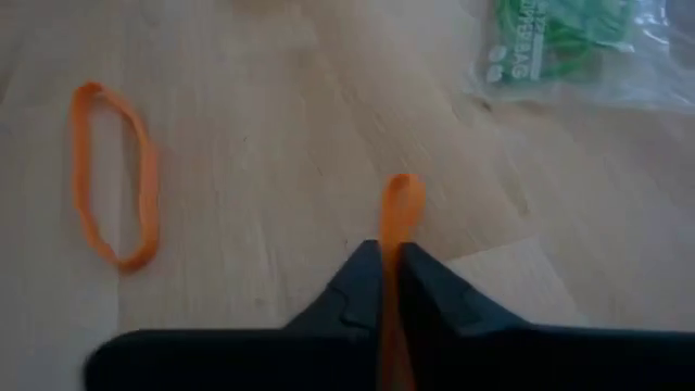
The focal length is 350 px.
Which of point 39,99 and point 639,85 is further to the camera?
point 639,85

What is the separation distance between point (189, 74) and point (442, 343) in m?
0.110

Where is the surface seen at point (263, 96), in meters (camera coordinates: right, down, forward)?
(-0.029, -0.033, 0.113)

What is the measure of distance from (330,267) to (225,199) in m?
0.034

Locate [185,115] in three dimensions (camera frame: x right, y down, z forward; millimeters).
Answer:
(-51, -25, 107)

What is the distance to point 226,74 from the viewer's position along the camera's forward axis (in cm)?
11.7

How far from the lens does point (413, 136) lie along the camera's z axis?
111mm

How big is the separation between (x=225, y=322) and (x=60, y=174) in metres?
0.061

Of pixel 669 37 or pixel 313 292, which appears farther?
pixel 669 37

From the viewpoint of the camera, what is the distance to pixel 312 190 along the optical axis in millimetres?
99

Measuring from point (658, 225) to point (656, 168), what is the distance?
2.2 cm

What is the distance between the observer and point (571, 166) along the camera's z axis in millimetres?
111

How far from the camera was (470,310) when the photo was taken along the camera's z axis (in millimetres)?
64

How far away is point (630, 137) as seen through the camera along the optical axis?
11.9cm

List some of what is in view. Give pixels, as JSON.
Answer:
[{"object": "orange rubber band", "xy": [401, 212]}]

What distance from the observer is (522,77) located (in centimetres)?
12.8

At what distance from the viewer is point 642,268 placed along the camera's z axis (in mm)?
96

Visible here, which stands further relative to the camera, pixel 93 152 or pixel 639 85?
pixel 639 85
